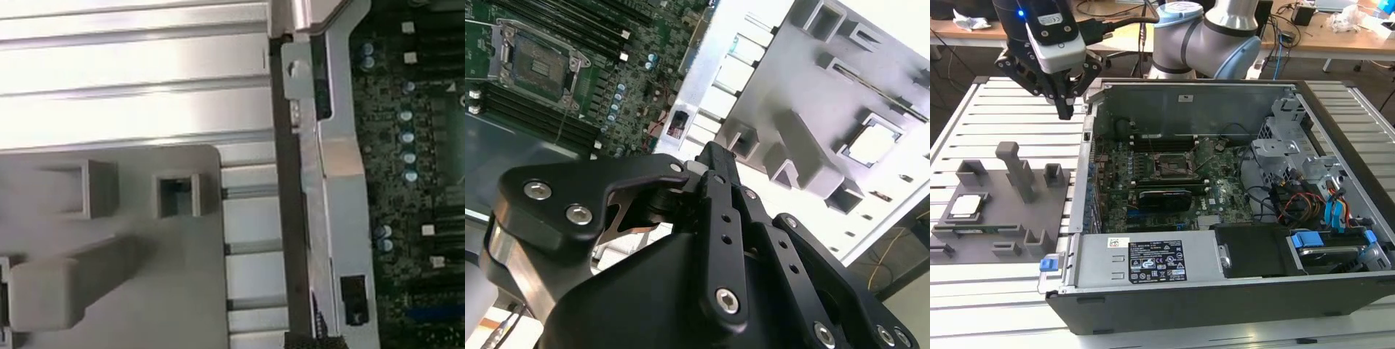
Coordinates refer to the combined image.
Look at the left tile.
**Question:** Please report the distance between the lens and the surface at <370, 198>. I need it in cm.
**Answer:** 35.1cm, roughly.

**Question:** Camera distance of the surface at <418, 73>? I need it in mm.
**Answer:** Somewhere near 346mm.

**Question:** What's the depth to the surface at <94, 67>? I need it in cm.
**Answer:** Approximately 38.6cm.

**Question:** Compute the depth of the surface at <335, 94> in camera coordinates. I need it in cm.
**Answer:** The camera is 22.0cm from the surface at <335, 94>.

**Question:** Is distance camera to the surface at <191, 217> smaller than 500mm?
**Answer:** Yes

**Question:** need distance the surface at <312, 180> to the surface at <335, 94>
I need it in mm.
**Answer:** Roughly 52mm in a straight line.

